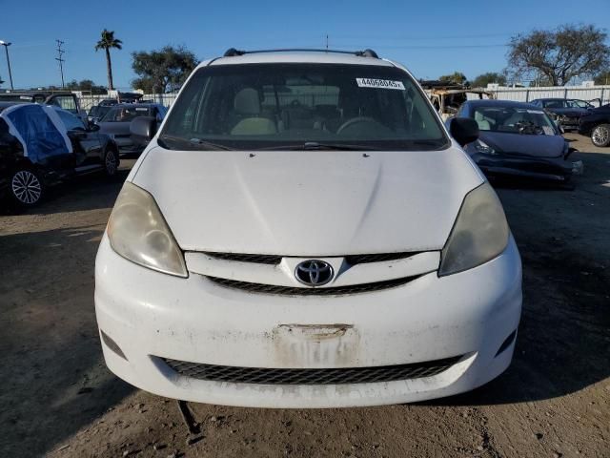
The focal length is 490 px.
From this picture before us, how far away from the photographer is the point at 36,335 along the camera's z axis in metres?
3.22

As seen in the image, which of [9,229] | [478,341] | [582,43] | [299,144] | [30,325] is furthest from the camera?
[582,43]

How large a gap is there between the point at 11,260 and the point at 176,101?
2840 millimetres

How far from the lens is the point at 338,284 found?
1920 millimetres

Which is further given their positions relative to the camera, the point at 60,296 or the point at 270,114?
the point at 60,296

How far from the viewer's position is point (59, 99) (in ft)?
52.1

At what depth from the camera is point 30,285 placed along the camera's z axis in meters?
4.12

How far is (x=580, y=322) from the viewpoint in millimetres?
3373

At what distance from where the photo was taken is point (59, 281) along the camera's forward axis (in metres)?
4.20

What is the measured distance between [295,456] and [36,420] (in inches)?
50.0

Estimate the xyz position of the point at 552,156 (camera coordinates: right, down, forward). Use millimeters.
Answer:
(4217, -1227, 8414)

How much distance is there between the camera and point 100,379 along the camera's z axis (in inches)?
106

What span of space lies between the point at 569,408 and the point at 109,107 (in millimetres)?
16207

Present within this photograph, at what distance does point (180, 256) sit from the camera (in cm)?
201

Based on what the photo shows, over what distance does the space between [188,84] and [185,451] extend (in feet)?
7.43

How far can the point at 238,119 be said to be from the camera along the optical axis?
10.2ft

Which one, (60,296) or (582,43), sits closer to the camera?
(60,296)

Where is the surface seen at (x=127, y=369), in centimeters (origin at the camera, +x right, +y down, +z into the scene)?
(-73, 58, 203)

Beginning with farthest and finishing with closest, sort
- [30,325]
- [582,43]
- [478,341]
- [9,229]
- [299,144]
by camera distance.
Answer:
[582,43]
[9,229]
[30,325]
[299,144]
[478,341]

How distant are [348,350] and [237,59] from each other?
7.85 ft

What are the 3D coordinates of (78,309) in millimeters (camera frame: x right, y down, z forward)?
(-1645, 585, 3586)

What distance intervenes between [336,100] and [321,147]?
632 mm

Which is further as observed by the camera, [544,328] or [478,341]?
[544,328]
